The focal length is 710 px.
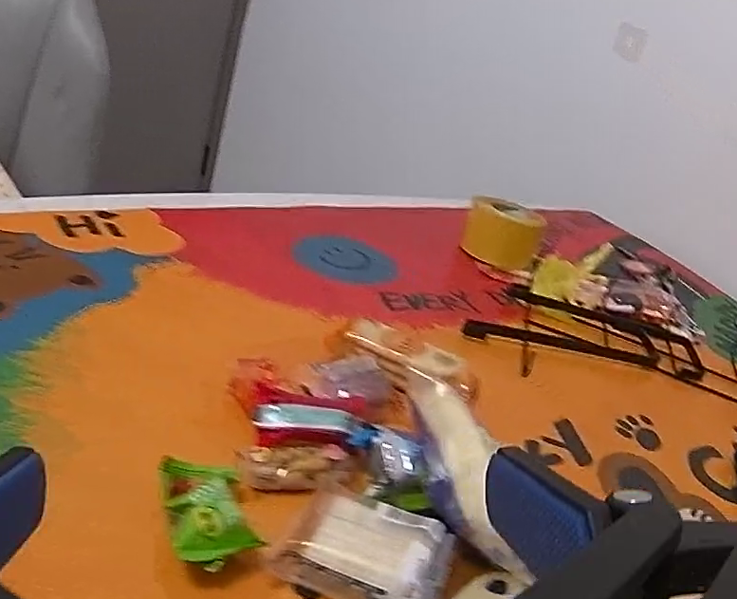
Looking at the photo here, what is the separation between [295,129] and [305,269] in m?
1.295

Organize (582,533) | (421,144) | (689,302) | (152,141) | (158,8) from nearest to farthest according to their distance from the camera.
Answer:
(582,533)
(689,302)
(421,144)
(158,8)
(152,141)

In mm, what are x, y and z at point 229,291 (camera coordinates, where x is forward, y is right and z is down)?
(511, -102, -6)

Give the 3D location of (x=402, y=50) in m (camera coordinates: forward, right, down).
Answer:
(1.425, 0.081, -0.519)

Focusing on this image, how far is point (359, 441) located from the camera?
1.193 feet

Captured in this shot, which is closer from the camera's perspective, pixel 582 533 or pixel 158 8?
pixel 582 533

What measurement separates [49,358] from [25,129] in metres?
0.727

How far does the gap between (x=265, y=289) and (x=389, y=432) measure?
20.0 cm

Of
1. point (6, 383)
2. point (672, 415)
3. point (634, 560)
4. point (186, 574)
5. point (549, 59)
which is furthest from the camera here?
point (549, 59)

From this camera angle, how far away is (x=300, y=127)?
177.4cm

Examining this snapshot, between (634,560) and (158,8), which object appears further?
(158,8)

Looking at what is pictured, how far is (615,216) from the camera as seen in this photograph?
1040mm

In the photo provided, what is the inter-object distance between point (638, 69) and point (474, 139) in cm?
37.4

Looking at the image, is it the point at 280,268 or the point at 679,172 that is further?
the point at 679,172

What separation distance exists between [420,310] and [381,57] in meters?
1.054

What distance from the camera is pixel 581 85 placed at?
42.10 inches

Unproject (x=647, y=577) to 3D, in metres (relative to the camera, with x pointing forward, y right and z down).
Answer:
(0.084, 0.038, 0.036)

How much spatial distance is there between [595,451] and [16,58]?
952 millimetres

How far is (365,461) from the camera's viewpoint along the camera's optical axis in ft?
1.178

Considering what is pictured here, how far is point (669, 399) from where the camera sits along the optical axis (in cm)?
55.8

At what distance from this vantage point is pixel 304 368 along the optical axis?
42.3cm

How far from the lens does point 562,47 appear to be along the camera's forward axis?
42.86 inches

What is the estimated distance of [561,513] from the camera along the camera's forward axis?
113 millimetres
